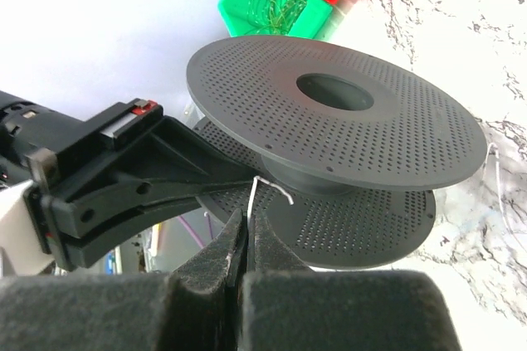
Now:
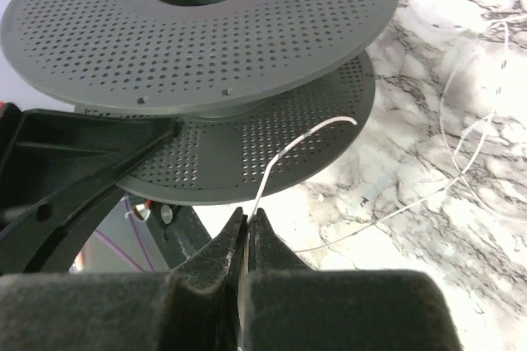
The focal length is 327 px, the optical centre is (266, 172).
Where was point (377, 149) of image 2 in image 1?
[467, 191]
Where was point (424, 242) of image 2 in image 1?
[508, 297]
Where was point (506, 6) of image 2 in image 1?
out of view
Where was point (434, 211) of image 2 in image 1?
[524, 265]
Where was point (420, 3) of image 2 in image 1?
out of view
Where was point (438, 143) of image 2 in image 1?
out of view
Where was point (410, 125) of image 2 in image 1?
[508, 172]
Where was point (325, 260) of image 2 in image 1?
hidden
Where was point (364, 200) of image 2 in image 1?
[445, 240]
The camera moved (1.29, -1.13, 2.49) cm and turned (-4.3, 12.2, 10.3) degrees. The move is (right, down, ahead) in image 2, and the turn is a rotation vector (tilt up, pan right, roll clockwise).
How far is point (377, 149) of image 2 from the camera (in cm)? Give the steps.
Same point in image 1: (467, 191)
Lens distortion: small
Without the rotation = (467, 191) rotated by (4.3, -12.2, -10.3) degrees = (380, 139)
Disparity in y = 139 − 149 = -10 px
Pixels from centre = 139 − 172 = -33 px
Depth = (focal length × move down − pixels from centre × move ahead) / disparity = (327 × (-1.13) − (-33) × 2.49) / (-10) = (-369.51 − (-82.17)) / (-10) = -287.34 / (-10) = 28.7 cm
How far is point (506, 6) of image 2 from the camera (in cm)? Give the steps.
Same point in image 1: out of view, so can't triangulate
Depth ≈ 21.4 cm
